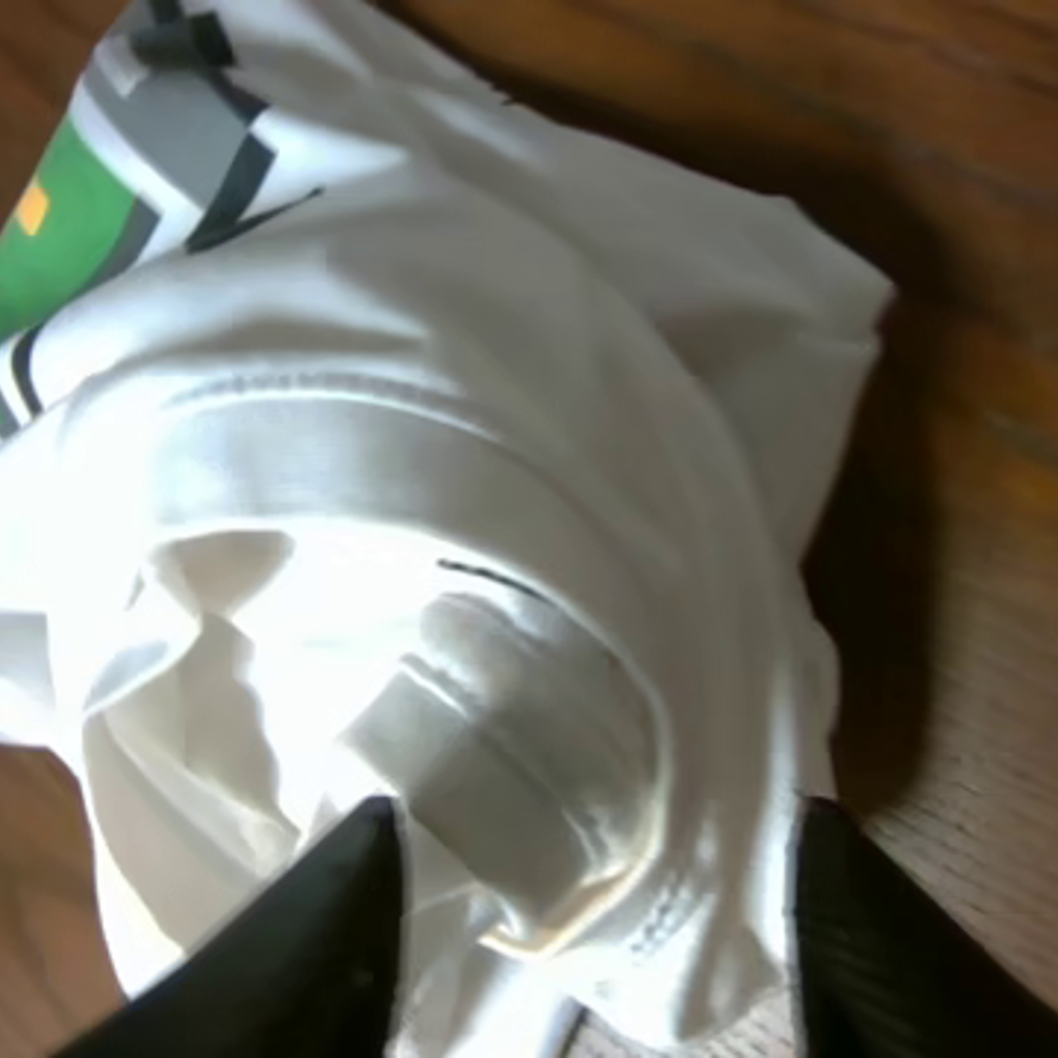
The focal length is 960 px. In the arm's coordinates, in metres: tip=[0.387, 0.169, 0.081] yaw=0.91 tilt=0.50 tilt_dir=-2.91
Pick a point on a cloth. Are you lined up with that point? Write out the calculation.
Cloth: pixel (415, 365)
Spot straight below the gripper: (651, 816)
Gap right in the picture ≈ -0.031 m
Gap up in the picture ≈ 0.050 m
Picture right, in the arm's axes = (cos(yaw), sin(yaw)) = (cos(0.91), sin(0.91)) = (0.614, 0.790)
Picture up, in the arm's axes = (-sin(yaw), cos(yaw)) = (-0.790, 0.614)
Move = gap right × picture right + gap up × picture up = -0.031 × (0.614, 0.790) + 0.050 × (-0.790, 0.614) = (-0.059, 0.006) m
New position = tip + move = (0.387, 0.169) + (-0.059, 0.006) = (0.328, 0.175) m
Length of the move = √((-0.059)² + 0.006²) = 0.059 m
Lined up (within 0.02 m)? 0.059 ≥ 0.02, so no
